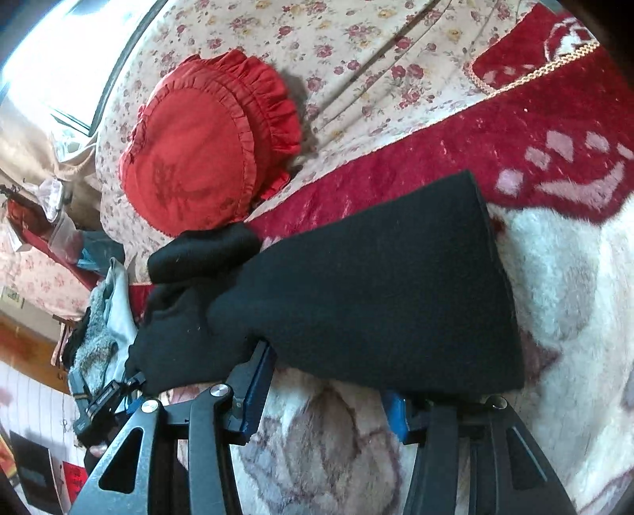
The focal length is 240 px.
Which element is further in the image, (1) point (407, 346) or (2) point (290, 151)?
(2) point (290, 151)

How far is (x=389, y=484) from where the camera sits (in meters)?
0.08

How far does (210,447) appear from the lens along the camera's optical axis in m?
0.05

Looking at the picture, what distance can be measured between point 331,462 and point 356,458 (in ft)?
0.05

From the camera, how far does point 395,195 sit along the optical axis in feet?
0.50

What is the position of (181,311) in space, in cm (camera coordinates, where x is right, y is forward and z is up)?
(-17.7, 27.6, -4.0)

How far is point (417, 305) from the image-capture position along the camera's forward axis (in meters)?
0.09

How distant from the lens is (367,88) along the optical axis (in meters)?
0.27

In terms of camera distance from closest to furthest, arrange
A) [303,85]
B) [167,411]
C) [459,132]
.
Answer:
[167,411]
[459,132]
[303,85]

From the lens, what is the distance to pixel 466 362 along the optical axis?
0.07 m

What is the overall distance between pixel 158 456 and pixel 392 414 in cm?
8.1

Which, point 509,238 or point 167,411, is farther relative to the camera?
point 509,238

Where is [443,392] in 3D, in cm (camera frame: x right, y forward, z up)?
(4.5, 7.4, -4.0)

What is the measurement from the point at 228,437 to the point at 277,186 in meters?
0.38

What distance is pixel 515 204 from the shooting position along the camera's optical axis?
0.301ft

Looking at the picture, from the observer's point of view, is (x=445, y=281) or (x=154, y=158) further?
(x=154, y=158)

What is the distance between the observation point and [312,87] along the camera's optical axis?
28.5 centimetres

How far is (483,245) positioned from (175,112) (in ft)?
1.32

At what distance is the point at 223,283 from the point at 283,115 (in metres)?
0.26

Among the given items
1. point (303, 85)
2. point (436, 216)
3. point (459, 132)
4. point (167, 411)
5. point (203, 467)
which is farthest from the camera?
point (303, 85)

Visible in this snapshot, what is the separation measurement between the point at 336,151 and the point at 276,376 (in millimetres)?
318

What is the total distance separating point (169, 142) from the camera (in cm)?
28.6

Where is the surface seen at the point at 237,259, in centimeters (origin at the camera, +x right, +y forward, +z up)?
(-8.1, 23.3, 2.2)
